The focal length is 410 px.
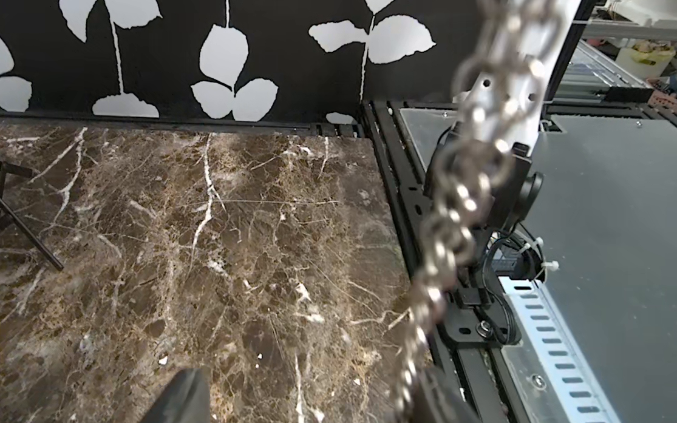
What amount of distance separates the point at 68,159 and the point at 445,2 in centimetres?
56.8

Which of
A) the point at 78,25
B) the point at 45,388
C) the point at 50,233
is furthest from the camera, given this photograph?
the point at 78,25

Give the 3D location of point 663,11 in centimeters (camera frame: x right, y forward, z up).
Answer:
(81.6, 104.2, 47.9)

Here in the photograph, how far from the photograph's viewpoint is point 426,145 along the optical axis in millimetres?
602

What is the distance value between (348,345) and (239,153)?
0.945ft

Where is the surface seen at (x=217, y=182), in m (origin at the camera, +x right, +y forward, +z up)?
(-0.153, 0.501, 0.036)

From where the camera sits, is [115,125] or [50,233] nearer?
[50,233]

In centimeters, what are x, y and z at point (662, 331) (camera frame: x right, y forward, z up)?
(30.8, 43.7, -10.4)

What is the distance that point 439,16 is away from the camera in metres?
0.61

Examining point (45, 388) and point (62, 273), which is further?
point (62, 273)

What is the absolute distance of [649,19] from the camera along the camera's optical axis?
1.03 metres

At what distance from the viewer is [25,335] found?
0.34 meters

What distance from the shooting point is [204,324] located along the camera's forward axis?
37.1 cm

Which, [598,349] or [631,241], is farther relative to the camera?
[631,241]

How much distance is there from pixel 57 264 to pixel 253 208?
20.2 cm

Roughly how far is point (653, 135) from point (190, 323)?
30.43 inches

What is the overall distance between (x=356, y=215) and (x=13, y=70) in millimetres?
577

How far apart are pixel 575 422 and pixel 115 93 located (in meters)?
0.70

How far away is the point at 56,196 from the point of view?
1.471 feet

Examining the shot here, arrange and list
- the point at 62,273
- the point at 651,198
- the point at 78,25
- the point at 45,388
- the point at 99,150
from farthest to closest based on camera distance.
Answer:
the point at 651,198 > the point at 78,25 > the point at 99,150 > the point at 62,273 > the point at 45,388

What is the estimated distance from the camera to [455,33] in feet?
2.06

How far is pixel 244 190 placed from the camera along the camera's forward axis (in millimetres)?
495

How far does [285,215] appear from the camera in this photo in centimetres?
47.6
